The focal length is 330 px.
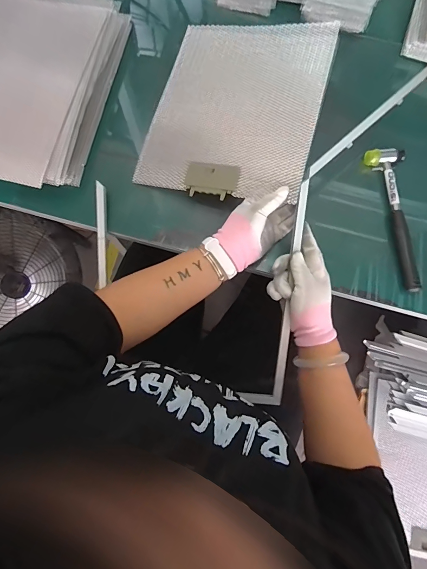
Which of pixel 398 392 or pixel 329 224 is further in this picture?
pixel 329 224

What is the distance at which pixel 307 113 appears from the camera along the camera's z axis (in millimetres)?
511

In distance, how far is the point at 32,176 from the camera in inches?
22.50

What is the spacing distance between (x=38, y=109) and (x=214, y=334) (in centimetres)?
55.6

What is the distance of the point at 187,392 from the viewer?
344mm

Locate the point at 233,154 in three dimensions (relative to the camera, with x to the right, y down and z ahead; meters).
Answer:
(0.032, -0.204, 0.526)

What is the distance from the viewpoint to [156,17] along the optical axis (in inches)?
37.53

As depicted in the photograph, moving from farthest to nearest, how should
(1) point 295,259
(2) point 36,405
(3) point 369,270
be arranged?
(3) point 369,270, (1) point 295,259, (2) point 36,405

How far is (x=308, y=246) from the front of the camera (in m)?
0.483

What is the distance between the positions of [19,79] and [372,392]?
3.093 feet

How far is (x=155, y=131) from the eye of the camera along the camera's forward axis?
1.873 ft

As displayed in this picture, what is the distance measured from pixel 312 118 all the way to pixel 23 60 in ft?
1.660

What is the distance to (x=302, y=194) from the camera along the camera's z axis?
0.483m

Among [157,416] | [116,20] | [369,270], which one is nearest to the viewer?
[157,416]

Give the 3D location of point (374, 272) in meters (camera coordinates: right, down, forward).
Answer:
(0.508, -0.039, 1.056)

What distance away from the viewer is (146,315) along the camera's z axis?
0.447m

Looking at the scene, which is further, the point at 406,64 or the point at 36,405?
the point at 406,64

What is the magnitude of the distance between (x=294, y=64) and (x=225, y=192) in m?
0.251

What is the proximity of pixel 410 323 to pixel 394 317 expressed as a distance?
0.055 metres

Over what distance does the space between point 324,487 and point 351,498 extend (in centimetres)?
3.3

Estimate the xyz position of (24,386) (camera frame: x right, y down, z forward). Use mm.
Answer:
(-148, 80, 260)

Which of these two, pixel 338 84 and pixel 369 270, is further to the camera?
pixel 369 270

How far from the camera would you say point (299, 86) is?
53.3 cm
